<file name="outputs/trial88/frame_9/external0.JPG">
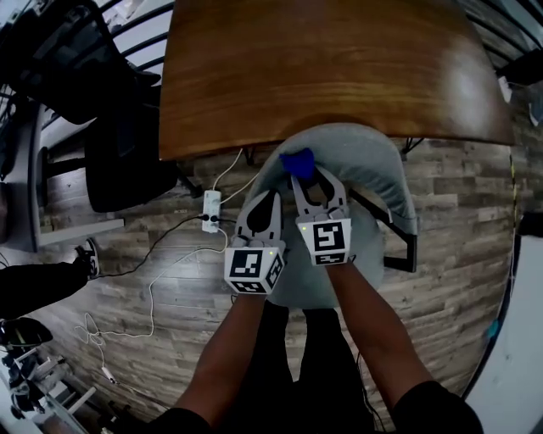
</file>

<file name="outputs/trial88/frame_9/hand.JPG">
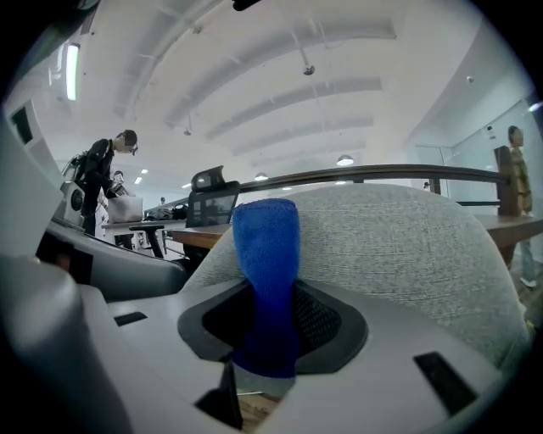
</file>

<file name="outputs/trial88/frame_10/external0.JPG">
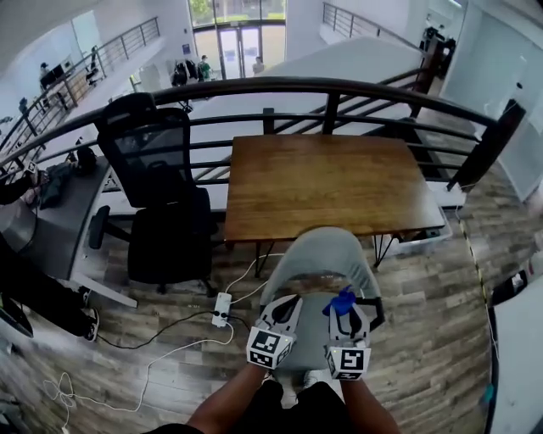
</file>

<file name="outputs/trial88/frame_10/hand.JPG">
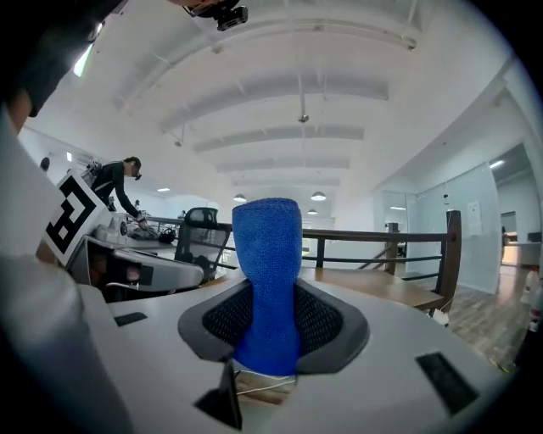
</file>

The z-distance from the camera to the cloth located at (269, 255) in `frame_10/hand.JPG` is nine centimetres.
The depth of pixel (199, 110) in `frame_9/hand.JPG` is two hundred fifty-one centimetres.
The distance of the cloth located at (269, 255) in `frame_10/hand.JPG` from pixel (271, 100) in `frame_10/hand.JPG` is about three hundred one centimetres.
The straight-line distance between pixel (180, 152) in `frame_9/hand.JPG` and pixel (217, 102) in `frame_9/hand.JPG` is two hundred fifty centimetres.
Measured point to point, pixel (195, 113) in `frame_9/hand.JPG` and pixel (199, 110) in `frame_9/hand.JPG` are twenty centimetres apart.
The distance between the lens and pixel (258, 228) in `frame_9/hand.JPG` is nine centimetres.
